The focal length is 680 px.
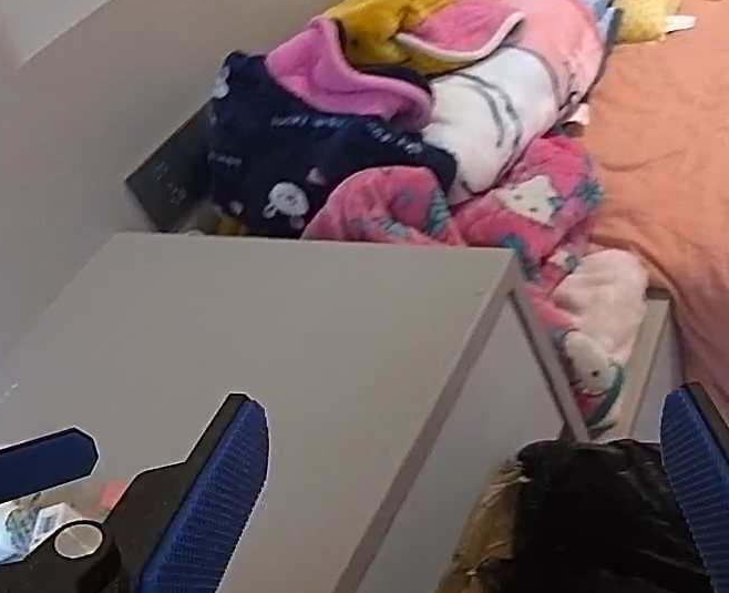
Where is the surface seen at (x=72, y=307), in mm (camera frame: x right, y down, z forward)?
(-299, 17, 653)

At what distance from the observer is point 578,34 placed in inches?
36.28

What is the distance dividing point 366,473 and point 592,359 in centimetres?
31.2

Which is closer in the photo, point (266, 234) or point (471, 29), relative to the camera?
point (266, 234)

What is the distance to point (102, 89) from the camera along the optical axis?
0.703 meters

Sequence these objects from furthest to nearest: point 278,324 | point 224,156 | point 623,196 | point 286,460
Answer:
1. point 623,196
2. point 224,156
3. point 278,324
4. point 286,460

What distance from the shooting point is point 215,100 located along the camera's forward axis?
734 mm

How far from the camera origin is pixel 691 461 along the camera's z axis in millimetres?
97

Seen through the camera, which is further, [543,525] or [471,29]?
[471,29]

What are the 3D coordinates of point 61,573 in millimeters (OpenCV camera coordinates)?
(-37, 34, 72)

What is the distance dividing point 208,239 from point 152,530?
55.8 cm

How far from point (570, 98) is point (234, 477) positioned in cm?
91.1

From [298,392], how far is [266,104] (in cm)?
38.3

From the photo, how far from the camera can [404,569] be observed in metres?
0.357

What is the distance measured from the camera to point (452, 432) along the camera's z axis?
38.3 cm

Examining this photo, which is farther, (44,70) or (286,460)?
(44,70)

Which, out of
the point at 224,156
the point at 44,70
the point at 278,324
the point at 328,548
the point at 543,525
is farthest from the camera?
the point at 224,156

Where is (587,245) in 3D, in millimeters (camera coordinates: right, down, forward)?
(266, -59, 784)

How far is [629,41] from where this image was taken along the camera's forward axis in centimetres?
110.5

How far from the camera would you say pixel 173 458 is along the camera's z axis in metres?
0.427

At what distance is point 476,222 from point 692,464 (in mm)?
644

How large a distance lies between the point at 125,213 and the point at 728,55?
938 millimetres

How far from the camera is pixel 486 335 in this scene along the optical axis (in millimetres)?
406
